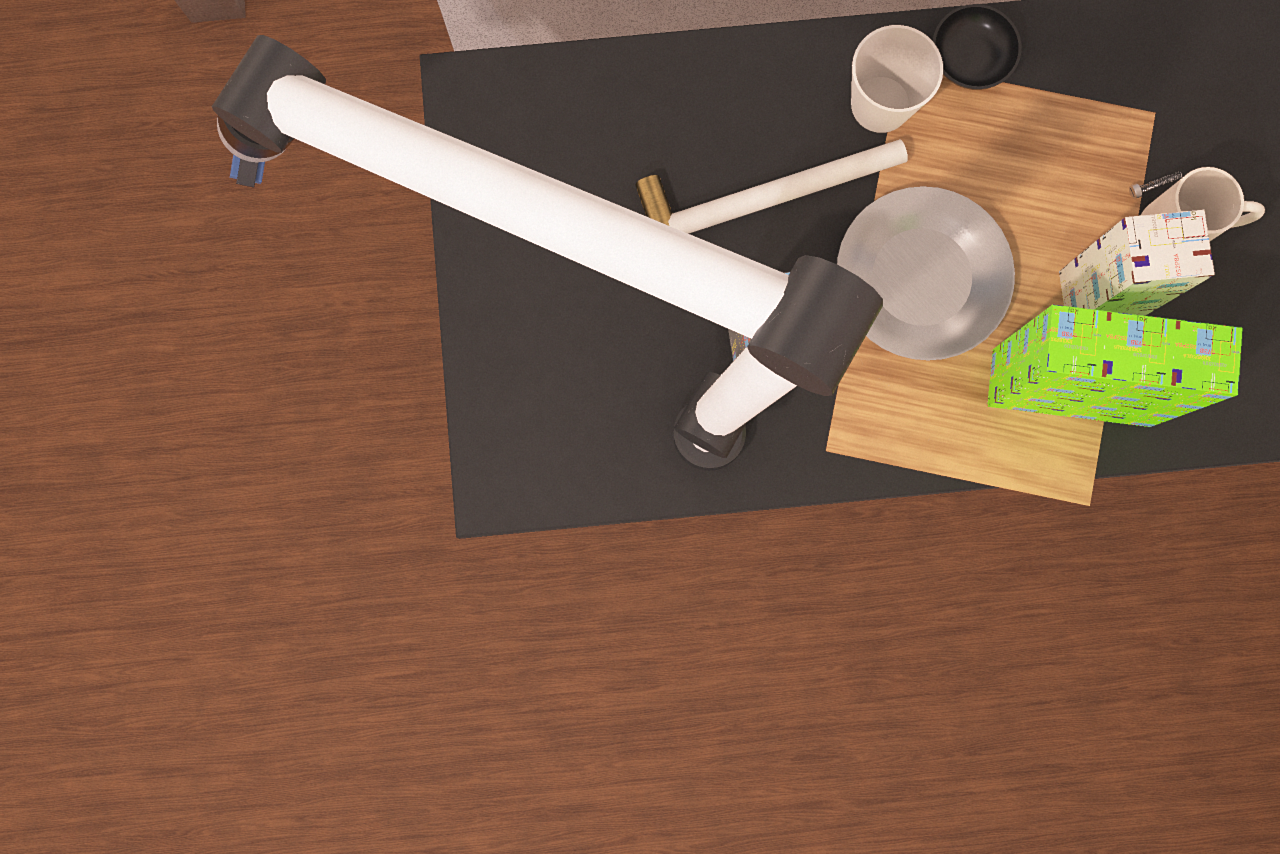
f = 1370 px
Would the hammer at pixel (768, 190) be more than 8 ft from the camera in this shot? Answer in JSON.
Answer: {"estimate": false}
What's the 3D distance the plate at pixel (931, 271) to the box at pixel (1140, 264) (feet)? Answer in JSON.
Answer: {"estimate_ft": 0.8}
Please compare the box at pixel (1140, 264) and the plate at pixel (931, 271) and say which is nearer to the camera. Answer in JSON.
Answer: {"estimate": "box"}
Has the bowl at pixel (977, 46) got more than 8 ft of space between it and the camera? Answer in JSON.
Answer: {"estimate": false}
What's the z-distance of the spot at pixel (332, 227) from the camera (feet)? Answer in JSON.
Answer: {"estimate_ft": 7.8}
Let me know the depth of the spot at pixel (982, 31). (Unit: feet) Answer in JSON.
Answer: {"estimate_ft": 4.8}
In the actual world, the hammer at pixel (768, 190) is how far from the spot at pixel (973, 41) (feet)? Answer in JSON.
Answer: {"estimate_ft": 0.9}
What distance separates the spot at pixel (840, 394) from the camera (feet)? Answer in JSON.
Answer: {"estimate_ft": 4.7}
